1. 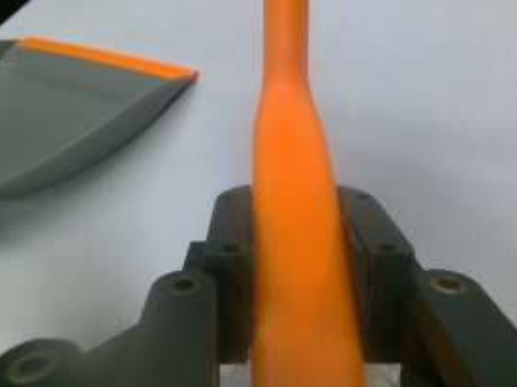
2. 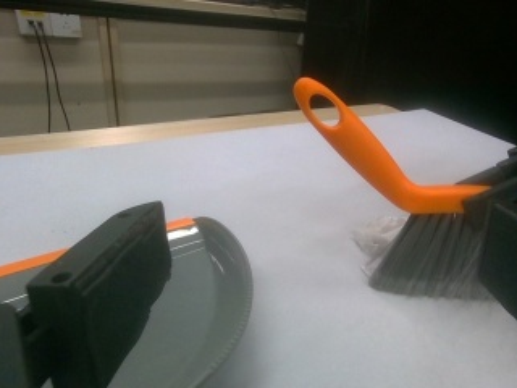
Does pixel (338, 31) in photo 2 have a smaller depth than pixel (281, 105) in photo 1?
No.

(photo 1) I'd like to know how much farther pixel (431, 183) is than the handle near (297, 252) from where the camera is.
3.6 inches.

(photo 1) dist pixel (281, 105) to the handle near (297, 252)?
1.4 inches.

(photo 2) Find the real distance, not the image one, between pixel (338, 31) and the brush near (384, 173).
57.8 inches.

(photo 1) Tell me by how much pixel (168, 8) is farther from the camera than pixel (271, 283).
8.9 inches.

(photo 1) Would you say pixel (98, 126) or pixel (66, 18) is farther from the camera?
Pixel (66, 18).

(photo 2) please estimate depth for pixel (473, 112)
45.5 inches.

